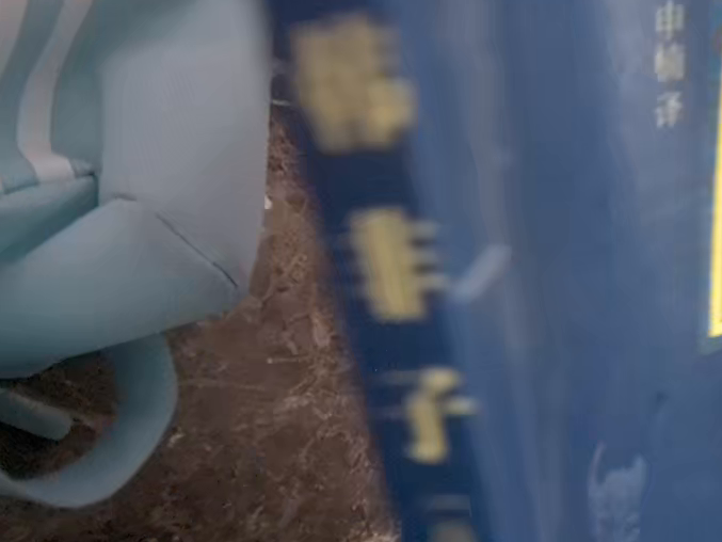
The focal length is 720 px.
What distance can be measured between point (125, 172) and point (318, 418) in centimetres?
8.7

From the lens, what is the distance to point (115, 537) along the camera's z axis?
19.3 centimetres

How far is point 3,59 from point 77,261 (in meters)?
0.047

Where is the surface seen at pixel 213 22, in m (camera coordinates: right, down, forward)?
(-0.035, -0.059, 0.208)

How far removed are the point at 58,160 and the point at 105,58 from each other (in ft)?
0.094

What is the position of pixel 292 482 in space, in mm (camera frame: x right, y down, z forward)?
(-18, 59, 220)

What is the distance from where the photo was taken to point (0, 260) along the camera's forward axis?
6.59 inches

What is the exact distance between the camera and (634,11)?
0.088 metres

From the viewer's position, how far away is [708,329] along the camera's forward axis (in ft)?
0.342

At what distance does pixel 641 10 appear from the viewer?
0.088 metres

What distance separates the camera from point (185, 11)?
0.208 metres

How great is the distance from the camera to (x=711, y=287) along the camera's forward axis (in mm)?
103

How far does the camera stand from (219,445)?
0.709 feet

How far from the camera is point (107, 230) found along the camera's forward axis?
17.2 centimetres

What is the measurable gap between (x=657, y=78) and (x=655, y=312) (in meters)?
0.031

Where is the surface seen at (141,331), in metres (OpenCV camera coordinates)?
(-0.046, 0.013, 0.175)
